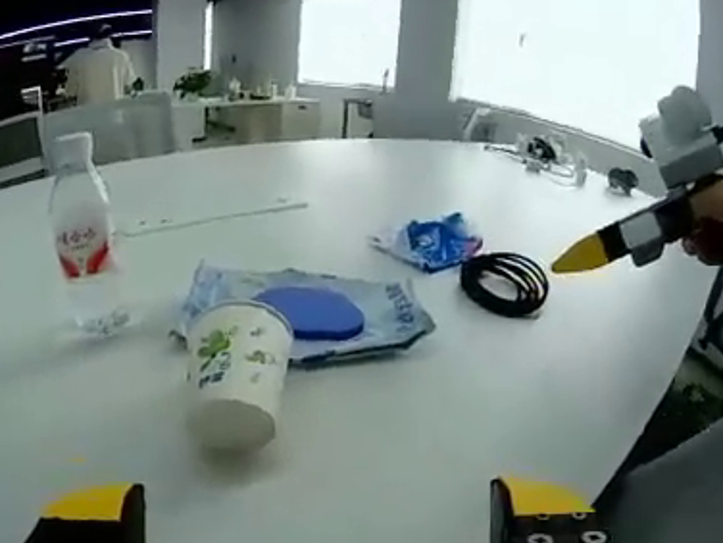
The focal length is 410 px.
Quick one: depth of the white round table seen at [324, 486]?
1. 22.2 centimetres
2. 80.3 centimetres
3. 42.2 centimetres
1.
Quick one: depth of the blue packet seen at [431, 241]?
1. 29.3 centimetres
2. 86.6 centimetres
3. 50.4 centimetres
3.
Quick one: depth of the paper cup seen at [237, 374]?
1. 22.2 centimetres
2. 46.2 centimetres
1.
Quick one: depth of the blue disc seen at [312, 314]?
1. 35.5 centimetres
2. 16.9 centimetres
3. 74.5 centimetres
1.
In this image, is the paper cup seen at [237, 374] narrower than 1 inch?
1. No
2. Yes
1.
